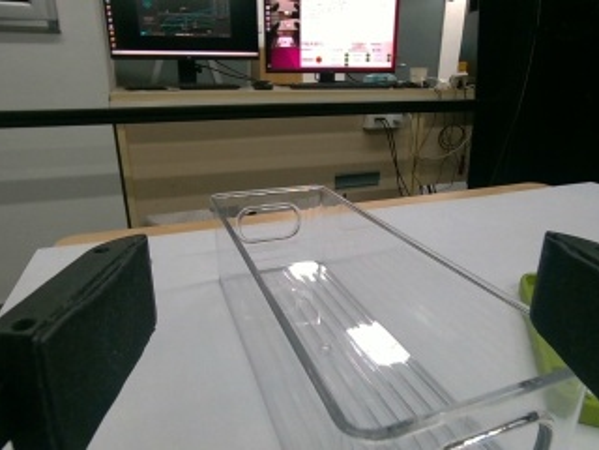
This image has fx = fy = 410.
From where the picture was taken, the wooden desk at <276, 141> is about 1.53 m away.
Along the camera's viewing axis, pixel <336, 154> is 1.62 m out.
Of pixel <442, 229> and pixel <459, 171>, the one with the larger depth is pixel <459, 171>.
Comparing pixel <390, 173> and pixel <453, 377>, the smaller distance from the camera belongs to pixel <453, 377>.
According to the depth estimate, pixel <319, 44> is 1.80 m from the camera.
